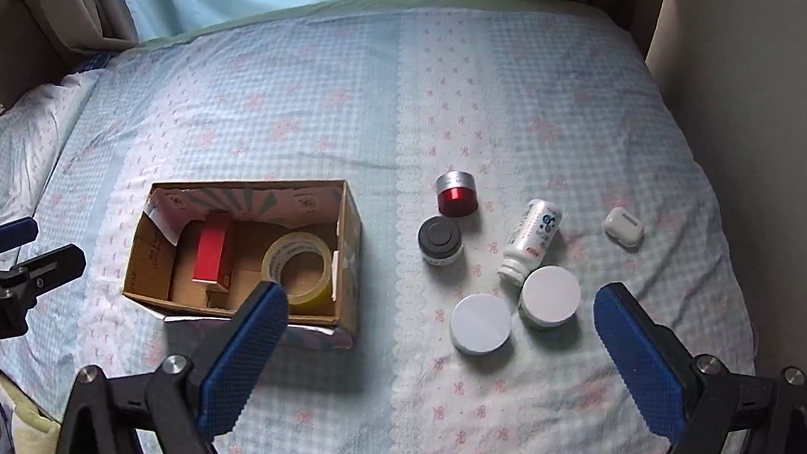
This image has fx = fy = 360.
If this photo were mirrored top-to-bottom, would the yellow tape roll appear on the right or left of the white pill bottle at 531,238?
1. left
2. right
1
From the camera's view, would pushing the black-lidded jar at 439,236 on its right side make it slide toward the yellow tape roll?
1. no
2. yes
2
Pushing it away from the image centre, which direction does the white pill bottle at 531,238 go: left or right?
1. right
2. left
1
